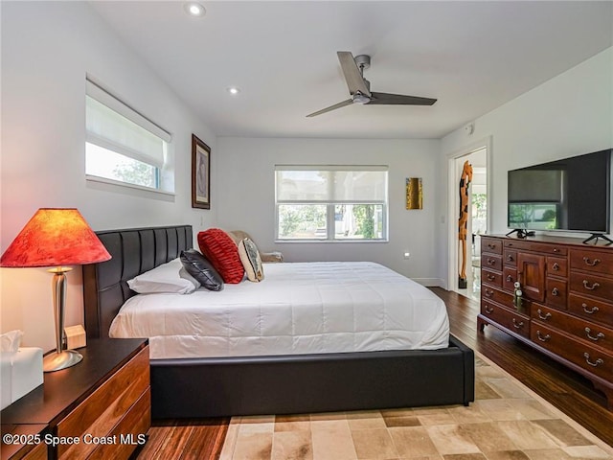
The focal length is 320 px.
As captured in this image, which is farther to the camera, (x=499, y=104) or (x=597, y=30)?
(x=499, y=104)

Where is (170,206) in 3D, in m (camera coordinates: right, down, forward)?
(-1.35, -0.23, 3.22)

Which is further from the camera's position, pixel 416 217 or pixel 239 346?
pixel 416 217

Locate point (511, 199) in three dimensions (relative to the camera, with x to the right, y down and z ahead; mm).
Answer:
(2064, -303, 3250)

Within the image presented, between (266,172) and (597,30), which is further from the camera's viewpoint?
(266,172)

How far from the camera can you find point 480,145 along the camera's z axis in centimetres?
414

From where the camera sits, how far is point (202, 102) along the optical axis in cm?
357

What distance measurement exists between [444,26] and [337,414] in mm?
2588

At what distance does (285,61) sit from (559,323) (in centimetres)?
291

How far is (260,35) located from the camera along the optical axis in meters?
2.26

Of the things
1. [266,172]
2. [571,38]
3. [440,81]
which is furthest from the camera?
[266,172]

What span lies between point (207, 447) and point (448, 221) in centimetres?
451

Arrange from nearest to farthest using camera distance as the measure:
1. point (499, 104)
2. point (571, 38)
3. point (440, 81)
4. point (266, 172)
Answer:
point (571, 38), point (440, 81), point (499, 104), point (266, 172)

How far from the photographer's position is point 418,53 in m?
2.51

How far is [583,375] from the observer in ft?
7.08

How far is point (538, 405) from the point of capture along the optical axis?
2053mm

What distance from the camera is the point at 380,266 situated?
10.4 feet

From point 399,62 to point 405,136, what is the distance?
2.66 m

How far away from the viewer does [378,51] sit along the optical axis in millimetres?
2469

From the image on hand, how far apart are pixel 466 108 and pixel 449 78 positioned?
3.38ft

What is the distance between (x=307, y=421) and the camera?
1.92 metres

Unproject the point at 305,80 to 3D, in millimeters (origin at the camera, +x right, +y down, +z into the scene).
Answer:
(-13, -1385, 2990)

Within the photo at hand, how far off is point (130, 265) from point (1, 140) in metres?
0.97
